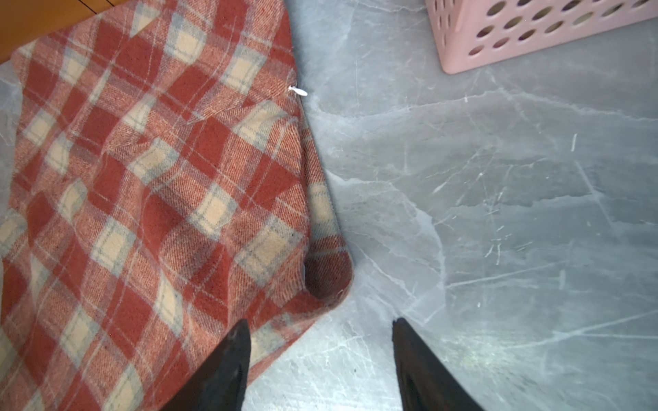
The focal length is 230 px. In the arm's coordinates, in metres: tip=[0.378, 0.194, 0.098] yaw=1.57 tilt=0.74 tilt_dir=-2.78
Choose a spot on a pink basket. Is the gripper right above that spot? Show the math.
Pink basket: at (485, 32)
Spot straight below the gripper: (353, 294)
Gap right in the image ≈ 0.095 m
Gap up in the image ≈ 0.155 m
Image right, in the arm's axes = (cos(yaw), sin(yaw)) = (cos(1.57), sin(1.57)) = (0.001, 1.000)
Image up, in the arm's axes = (-sin(yaw), cos(yaw)) = (-1.000, 0.001)
Move = gap right * image right + gap up * image up = 0.095 * (0.001, 1.000) + 0.155 * (-1.000, 0.001) = (-0.155, 0.095) m
Target = tip + move = (0.378, 0.194) + (-0.155, 0.095) = (0.223, 0.289) m
Length of the move = sqrt((-0.155)^2 + 0.095^2) = 0.182 m
Lined up (within 0.02 m)? 0.182 >= 0.02, so no
